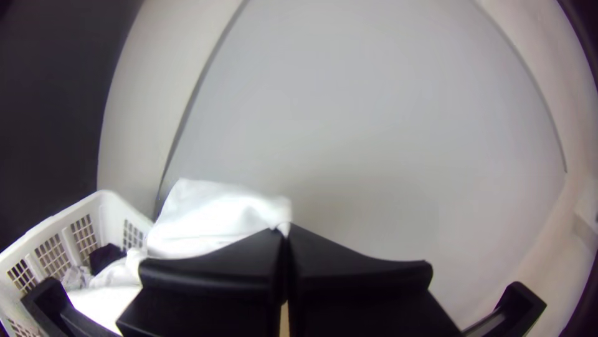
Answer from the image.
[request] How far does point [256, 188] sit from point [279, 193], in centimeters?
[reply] Roughly 8.4 cm
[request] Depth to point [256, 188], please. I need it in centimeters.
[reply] Roughly 75.1 cm
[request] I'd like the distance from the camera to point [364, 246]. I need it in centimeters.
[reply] Roughly 72.2 cm
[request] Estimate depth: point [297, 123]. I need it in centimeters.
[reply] Roughly 65.9 cm
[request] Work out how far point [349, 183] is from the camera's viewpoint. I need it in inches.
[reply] Roughly 26.5 in
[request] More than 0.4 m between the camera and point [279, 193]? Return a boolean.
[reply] True
